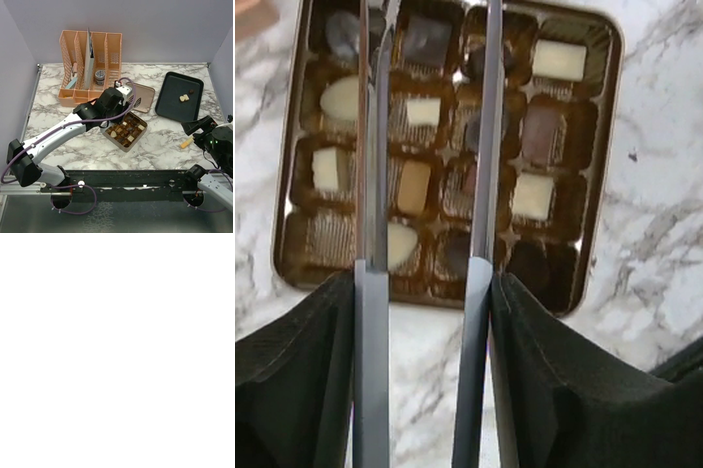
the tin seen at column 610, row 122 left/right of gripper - Right.
